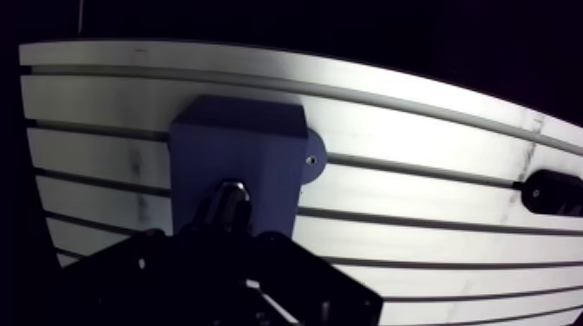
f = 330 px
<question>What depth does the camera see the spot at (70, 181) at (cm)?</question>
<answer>Approx. 26.4cm</answer>
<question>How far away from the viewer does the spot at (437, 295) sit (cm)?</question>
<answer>Approx. 32.3cm</answer>
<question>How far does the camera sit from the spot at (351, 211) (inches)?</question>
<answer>Approx. 10.9in</answer>
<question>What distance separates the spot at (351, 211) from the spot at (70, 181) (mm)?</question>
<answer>Approx. 259mm</answer>
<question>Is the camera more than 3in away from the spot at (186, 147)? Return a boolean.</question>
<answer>True</answer>
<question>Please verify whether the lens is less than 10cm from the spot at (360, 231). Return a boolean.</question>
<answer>False</answer>
